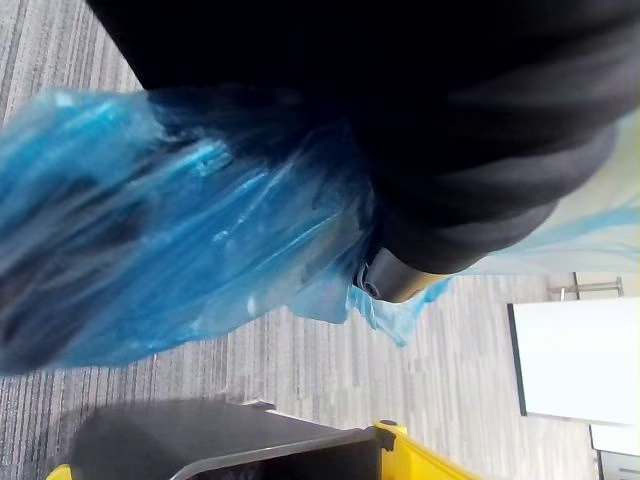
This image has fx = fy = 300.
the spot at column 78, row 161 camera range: 8.3 centimeters
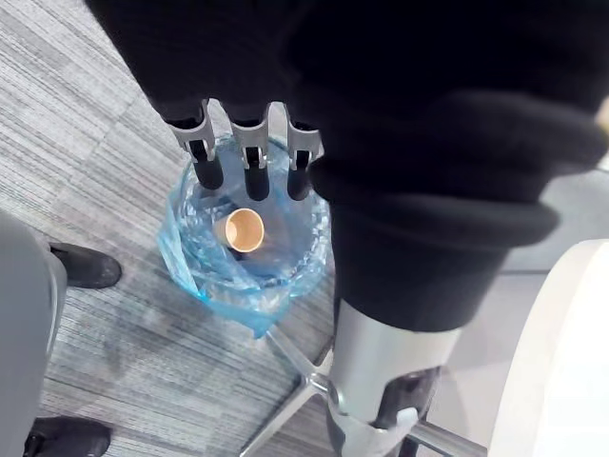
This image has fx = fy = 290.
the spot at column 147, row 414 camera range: 54.3 centimeters
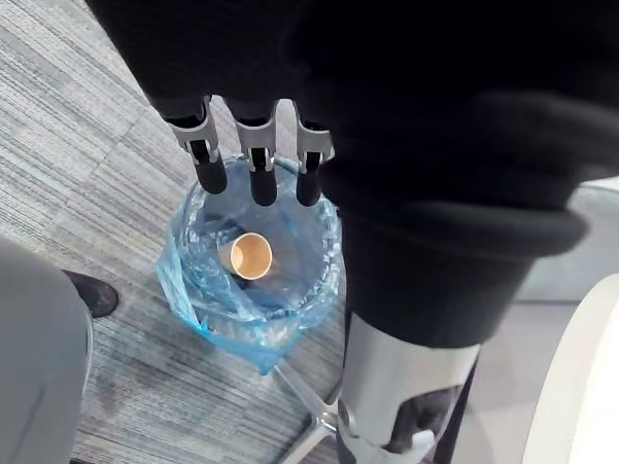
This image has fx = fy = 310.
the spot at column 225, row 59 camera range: 6.8 centimeters
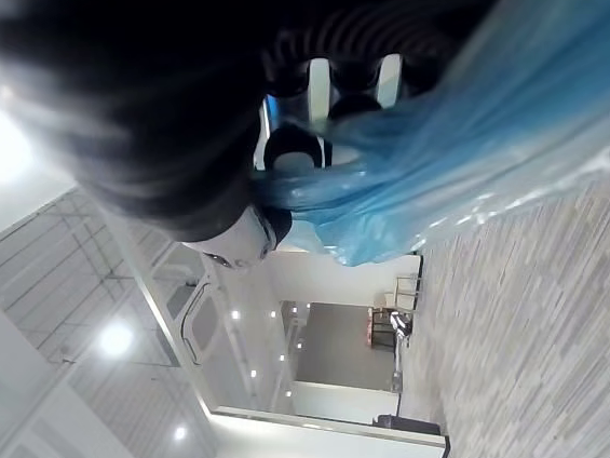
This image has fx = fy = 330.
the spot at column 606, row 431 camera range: 106.0 centimeters
